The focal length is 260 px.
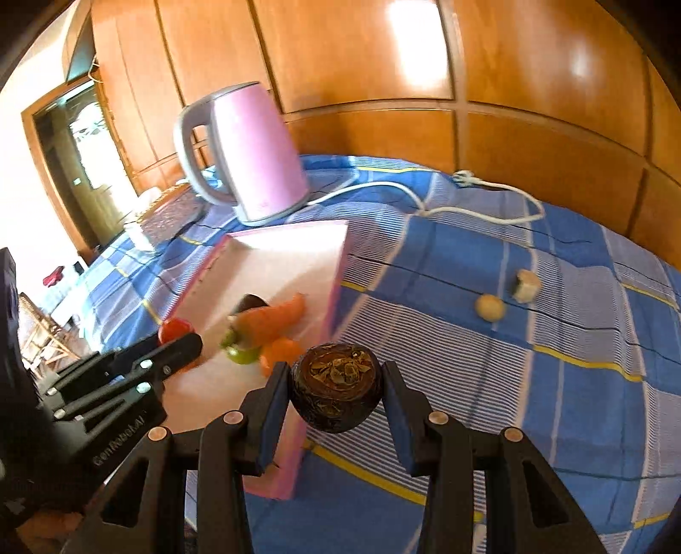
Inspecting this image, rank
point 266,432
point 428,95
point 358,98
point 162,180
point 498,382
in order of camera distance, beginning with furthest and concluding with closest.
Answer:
1. point 162,180
2. point 358,98
3. point 428,95
4. point 498,382
5. point 266,432

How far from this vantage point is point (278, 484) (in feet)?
0.411

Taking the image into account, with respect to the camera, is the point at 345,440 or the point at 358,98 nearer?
the point at 345,440

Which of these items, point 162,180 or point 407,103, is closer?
point 407,103

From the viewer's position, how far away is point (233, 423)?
2.88 inches

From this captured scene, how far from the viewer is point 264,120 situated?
32.3 cm

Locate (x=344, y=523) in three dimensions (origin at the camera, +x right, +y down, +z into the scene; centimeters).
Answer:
(0.7, 14.8, 12.5)

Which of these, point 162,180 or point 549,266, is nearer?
point 549,266

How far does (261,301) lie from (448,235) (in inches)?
9.15

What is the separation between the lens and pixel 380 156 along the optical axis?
1.527 ft

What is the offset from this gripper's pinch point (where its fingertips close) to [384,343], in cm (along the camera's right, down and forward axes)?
(4.3, 0.4, 9.5)

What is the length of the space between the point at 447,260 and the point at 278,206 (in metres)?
0.276

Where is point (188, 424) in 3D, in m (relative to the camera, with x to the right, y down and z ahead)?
(-0.132, 0.114, 0.190)

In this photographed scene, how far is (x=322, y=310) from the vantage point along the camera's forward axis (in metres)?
0.258

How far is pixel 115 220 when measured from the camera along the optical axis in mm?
2849

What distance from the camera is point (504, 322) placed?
215 millimetres

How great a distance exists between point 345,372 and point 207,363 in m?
0.188

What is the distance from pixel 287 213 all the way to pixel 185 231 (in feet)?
0.926

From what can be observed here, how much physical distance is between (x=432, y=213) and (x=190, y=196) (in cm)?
52.3

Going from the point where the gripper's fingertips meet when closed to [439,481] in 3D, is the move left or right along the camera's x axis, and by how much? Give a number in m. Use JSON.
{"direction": "right", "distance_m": 0.025}

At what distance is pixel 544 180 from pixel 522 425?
0.416m

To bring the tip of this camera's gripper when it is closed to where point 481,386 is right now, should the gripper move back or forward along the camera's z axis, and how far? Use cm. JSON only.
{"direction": "forward", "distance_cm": 4.7}

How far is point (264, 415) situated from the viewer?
0.079m

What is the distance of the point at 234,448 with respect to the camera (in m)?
0.066

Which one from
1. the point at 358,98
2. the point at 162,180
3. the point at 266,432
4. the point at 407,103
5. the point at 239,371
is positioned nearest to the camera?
the point at 266,432

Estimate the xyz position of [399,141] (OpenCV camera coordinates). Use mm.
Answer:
(124, -297, 424)

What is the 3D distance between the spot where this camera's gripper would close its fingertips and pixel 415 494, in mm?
107
